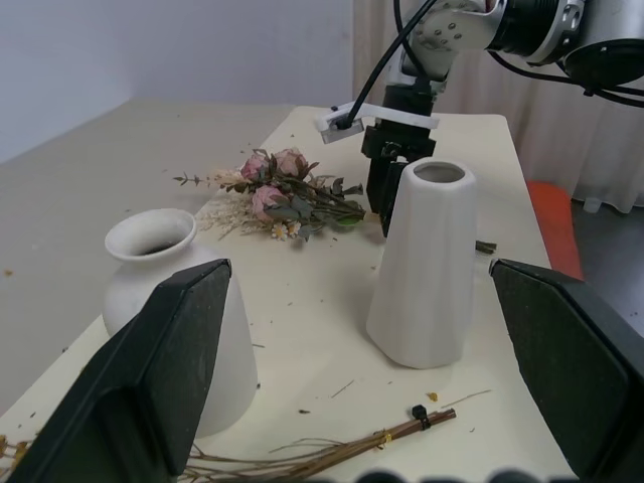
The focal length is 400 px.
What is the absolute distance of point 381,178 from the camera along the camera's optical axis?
15.41 inches

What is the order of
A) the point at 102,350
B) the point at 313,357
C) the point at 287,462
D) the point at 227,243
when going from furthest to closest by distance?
the point at 227,243 → the point at 313,357 → the point at 287,462 → the point at 102,350

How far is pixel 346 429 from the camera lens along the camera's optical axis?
0.256 meters

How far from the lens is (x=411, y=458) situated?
0.787 feet

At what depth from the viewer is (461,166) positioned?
240 mm

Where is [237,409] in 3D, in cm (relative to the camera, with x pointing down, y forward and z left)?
(10.8, 26.0, 5.6)

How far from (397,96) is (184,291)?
342 mm

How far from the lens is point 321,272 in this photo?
0.384 metres

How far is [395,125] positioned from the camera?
1.214 feet

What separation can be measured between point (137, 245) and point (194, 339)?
0.154 meters

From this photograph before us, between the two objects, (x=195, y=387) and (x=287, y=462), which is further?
(x=287, y=462)

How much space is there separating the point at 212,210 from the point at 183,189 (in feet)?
0.252

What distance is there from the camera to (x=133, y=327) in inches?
2.65

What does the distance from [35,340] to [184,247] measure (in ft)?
0.741

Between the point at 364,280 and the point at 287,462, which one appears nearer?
the point at 287,462

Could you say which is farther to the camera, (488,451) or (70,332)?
(70,332)

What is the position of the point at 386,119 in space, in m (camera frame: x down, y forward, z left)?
(-0.115, 0.368, -0.059)

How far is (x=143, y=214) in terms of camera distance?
0.221m

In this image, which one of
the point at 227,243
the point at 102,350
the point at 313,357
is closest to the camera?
the point at 102,350

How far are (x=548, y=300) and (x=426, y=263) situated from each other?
0.165m

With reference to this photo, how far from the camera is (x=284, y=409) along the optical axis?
0.270 m

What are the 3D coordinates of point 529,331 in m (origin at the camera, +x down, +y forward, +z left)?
(0.019, 0.085, -0.044)

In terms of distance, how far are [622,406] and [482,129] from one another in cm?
68.7
